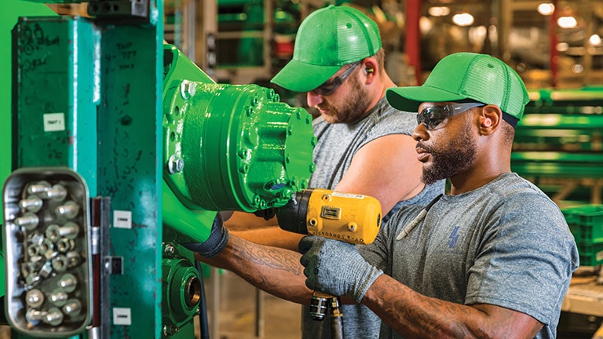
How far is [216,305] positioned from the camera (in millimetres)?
5281

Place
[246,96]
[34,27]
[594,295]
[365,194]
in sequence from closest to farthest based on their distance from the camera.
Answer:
[34,27], [246,96], [365,194], [594,295]

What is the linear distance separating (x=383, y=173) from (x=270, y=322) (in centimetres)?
434

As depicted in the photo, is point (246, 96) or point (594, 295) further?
point (594, 295)

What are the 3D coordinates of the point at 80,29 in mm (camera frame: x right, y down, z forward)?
(-408, -259, 1313)

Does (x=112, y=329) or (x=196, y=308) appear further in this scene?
(x=196, y=308)

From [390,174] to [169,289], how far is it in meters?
0.97

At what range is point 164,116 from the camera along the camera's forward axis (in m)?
1.49

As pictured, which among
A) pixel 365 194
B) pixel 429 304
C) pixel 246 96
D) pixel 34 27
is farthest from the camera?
pixel 365 194

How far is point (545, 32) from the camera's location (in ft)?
46.8

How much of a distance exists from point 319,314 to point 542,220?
0.64 meters

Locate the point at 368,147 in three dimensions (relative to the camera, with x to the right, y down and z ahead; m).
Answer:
(0.24, -0.08, 2.59)

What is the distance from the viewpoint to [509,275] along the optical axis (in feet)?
5.98

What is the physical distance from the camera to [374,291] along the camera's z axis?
1.92 meters

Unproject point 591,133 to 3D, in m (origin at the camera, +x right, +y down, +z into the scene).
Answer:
(2.82, -0.35, 6.93)

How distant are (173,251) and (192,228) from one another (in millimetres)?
381

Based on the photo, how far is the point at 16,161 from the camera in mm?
1331

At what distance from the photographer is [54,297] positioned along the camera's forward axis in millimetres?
1254

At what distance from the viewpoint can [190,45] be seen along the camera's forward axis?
497 cm

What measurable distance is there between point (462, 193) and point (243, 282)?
5983 millimetres

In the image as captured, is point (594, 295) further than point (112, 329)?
Yes

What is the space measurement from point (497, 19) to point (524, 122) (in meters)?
2.53

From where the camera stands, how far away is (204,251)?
1883 mm
